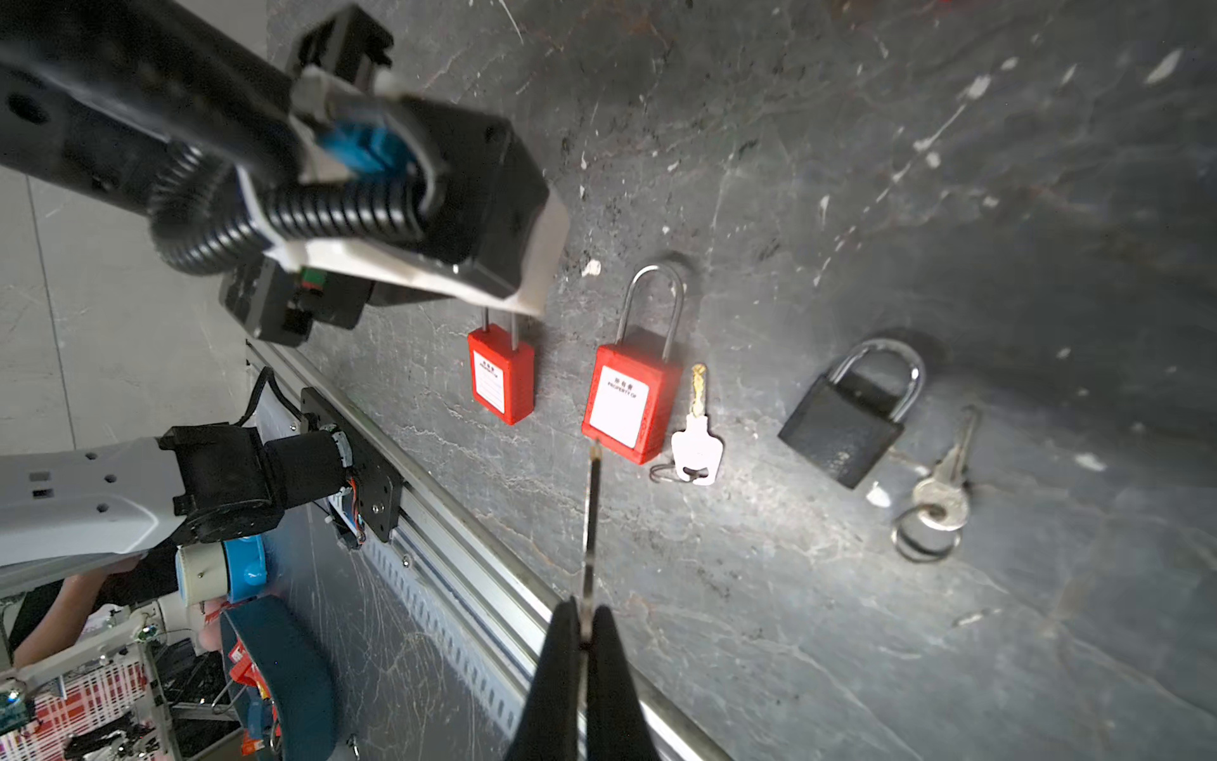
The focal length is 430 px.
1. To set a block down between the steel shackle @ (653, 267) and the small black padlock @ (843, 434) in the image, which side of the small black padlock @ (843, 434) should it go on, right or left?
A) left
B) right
A
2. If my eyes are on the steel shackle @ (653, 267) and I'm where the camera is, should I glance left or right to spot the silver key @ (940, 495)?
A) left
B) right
B
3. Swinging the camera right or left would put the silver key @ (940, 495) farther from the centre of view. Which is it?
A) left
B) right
A
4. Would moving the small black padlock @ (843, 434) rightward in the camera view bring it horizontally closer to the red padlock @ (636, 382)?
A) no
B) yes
A
